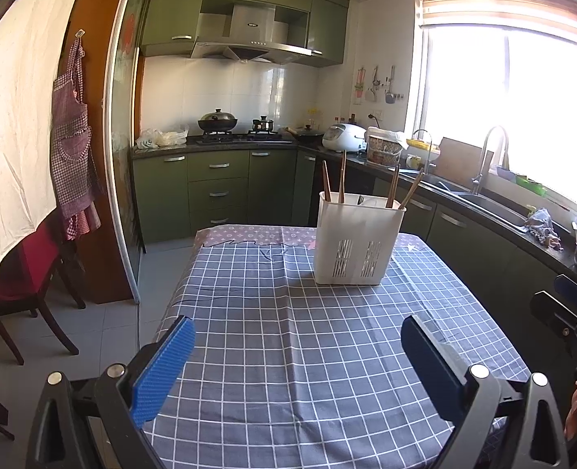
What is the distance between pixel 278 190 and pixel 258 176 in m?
0.217

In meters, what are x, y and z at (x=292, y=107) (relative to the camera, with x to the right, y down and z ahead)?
(0.034, -1.281, 2.297)

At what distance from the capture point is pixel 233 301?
394mm

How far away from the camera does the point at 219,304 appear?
0.383 meters

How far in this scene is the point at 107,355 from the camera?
0.909m

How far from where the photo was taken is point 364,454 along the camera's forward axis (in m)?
0.176

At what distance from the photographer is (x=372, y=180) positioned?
50.27 inches

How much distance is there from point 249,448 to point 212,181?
5.867 feet

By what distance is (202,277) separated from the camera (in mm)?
442

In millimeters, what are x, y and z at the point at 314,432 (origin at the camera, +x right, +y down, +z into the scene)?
(26, 208, 204)

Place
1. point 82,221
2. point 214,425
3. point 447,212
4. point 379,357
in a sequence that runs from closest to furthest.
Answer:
1. point 214,425
2. point 379,357
3. point 447,212
4. point 82,221

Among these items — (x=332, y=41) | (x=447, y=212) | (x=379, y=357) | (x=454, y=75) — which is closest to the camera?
(x=379, y=357)

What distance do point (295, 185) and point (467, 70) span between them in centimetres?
166.9

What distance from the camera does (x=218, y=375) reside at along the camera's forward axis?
265mm

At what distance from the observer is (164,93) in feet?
5.684

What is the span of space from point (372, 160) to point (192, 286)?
129.5 cm

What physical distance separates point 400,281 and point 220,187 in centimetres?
161.4

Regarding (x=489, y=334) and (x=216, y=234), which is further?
(x=216, y=234)

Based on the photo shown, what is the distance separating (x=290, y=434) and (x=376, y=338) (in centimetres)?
19.3

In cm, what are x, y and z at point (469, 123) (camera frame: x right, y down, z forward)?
(118.0, -75.7, 121.6)

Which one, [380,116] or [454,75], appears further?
[380,116]

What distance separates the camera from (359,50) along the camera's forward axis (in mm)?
1767

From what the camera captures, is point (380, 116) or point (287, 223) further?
point (287, 223)
